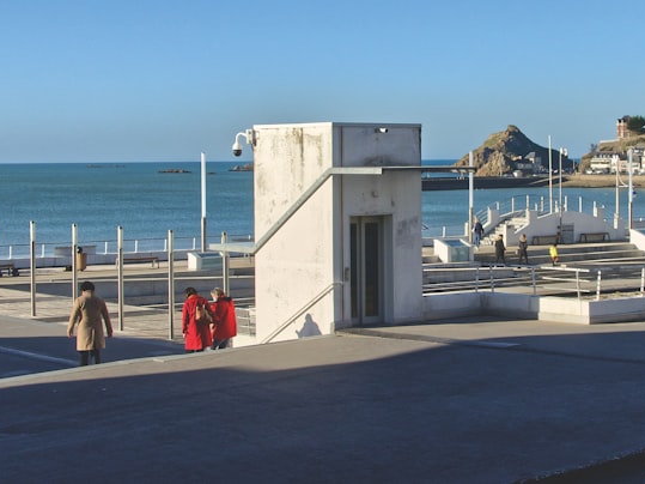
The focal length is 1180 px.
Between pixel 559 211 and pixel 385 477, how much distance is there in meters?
34.6

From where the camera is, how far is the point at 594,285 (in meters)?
26.3

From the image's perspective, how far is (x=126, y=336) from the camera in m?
20.7

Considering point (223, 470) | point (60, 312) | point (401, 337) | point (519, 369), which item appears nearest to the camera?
point (223, 470)

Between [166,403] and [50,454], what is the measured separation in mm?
2186

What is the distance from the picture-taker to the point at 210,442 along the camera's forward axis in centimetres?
984

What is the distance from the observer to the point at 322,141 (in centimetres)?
1663

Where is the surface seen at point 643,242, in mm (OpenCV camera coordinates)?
(10504, 19, 38194)

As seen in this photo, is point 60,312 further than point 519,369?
Yes

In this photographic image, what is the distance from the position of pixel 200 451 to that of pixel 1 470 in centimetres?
150

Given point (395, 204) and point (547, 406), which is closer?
point (547, 406)

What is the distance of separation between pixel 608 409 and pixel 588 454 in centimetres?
181

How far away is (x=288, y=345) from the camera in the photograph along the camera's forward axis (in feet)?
51.2

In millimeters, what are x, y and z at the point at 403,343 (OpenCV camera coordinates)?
(1057, 1315, 15371)

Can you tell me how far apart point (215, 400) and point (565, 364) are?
14.0 feet

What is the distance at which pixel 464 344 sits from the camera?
1518 cm

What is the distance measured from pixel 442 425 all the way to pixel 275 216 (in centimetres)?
764

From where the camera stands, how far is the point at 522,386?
12.2 meters

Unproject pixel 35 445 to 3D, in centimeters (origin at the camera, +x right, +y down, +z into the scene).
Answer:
(-234, 166, 989)

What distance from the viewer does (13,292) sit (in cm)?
2846

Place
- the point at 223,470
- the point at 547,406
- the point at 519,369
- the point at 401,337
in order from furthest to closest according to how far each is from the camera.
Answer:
the point at 401,337 → the point at 519,369 → the point at 547,406 → the point at 223,470

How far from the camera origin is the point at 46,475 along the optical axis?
887 cm
